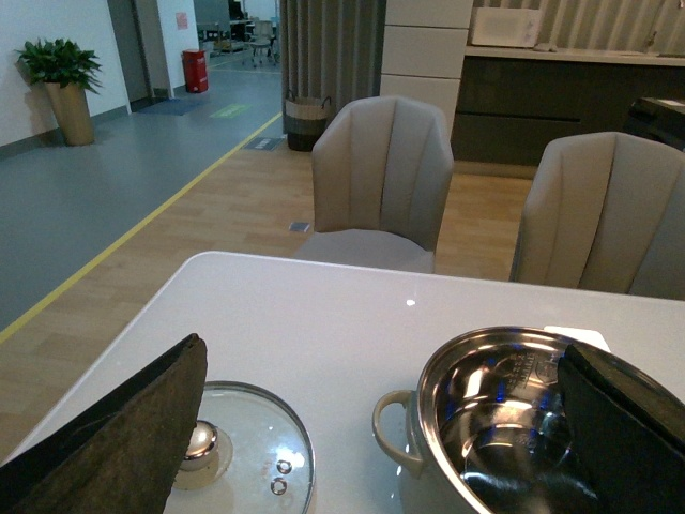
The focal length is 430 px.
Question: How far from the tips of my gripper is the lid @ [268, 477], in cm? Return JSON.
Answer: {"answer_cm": 40.3}

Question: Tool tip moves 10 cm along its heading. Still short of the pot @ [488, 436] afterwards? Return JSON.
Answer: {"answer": true}

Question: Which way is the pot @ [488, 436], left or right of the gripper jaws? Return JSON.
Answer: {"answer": "right"}

